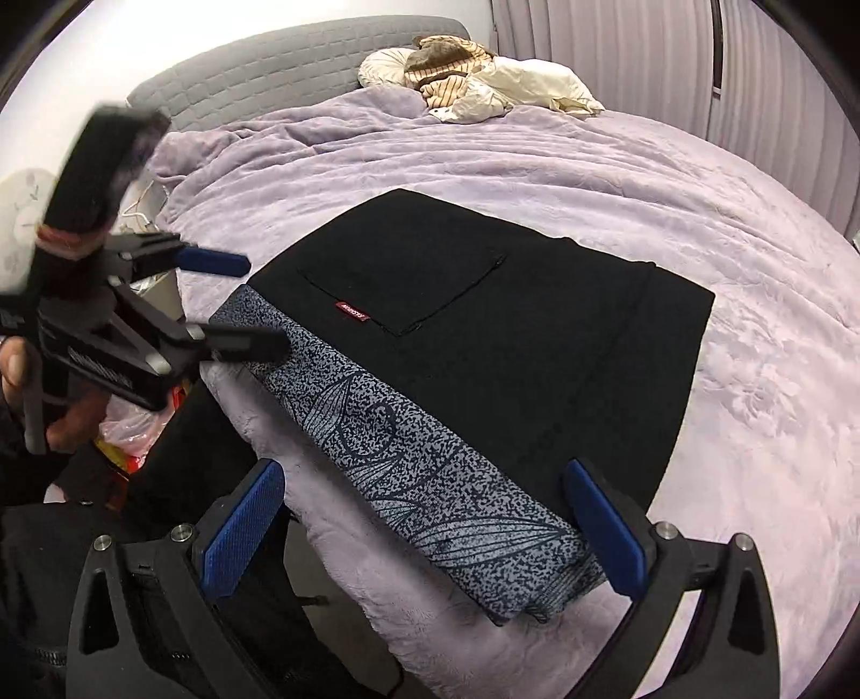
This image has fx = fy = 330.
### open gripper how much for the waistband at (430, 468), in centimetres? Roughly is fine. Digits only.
4

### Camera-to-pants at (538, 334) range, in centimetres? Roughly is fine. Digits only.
15

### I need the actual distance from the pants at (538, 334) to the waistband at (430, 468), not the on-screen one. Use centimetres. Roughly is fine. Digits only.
8

